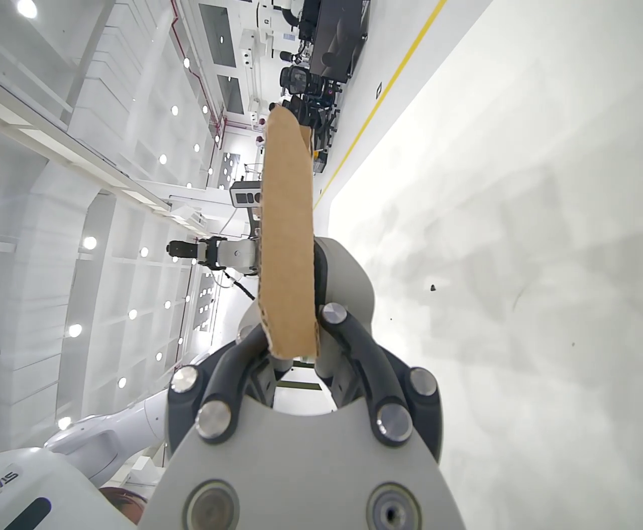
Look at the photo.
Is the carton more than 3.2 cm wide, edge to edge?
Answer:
Nope.
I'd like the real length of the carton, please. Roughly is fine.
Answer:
9 cm.
